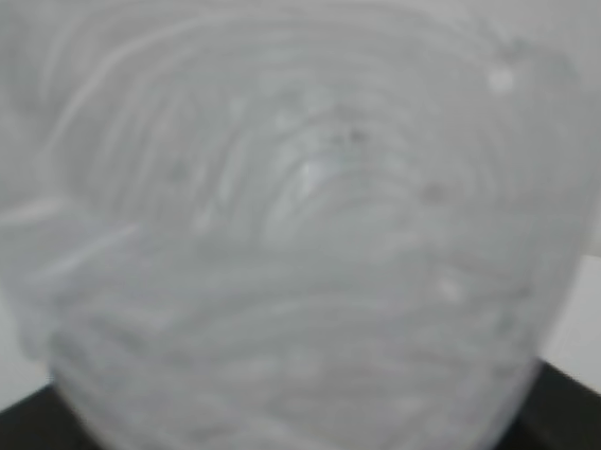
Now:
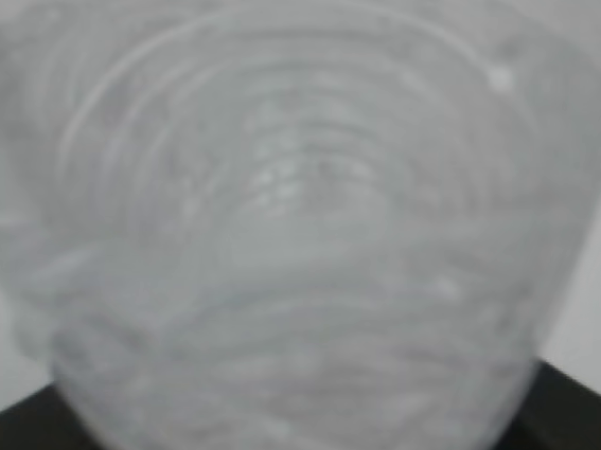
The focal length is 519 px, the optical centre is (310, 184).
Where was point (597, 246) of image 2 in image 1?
[587, 332]
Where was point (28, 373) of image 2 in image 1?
out of view
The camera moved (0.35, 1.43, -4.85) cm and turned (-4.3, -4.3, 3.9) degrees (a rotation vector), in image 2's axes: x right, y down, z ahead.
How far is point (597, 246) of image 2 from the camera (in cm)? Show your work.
Same point in image 1: (587, 332)
Lens distortion: small
With the camera's turn undone = (587, 332) rotated by (4.3, 4.3, -3.9) degrees = (642, 275)
Parallax in x = 642 − 597 = 45 px
Pixels from centre = 642 − 310 = 332 px
Depth = (focal length × move right − pixels from centre × move ahead) / parallax = (519 × 0.35 − 332 × (-4.85)) / 45 = (181.65 − (-1610.2)) / 45 = 1791.85 / 45 = 39.8 cm
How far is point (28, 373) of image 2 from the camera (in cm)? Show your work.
Same point in image 1: out of view, so can't triangulate
Estimated depth ≈ 29.6 cm
